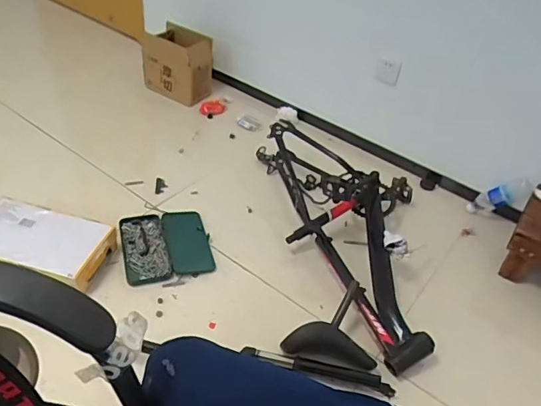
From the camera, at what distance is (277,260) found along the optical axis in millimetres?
1378

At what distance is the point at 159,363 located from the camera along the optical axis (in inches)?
21.83

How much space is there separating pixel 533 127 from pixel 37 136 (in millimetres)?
1628

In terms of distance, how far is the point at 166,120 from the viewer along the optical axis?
1838mm

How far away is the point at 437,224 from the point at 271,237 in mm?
581

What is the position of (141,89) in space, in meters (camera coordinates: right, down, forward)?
(-0.524, -0.460, 1.882)

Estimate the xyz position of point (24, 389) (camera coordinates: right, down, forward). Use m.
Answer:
(-0.213, 0.162, 0.403)

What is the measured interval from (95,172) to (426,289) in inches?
43.67

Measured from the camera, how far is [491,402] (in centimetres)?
109.1

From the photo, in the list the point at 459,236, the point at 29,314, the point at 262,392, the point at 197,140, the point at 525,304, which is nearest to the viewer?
the point at 29,314

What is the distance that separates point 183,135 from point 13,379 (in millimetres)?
1492

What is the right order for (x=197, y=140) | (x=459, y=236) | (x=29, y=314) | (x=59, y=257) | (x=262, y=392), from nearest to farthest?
1. (x=29, y=314)
2. (x=262, y=392)
3. (x=59, y=257)
4. (x=459, y=236)
5. (x=197, y=140)

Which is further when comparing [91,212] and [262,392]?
[91,212]

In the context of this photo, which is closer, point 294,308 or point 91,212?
point 294,308

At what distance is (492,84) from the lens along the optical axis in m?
1.179

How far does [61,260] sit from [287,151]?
0.770 metres

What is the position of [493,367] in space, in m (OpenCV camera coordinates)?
(0.565, 0.416, 1.177)

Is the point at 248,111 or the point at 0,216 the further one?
the point at 248,111

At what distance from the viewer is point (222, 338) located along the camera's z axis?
3.824 feet

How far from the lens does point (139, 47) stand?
1939 millimetres

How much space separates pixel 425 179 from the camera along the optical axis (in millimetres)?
1747

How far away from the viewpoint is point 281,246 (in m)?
1.412

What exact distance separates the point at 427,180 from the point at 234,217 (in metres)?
0.770
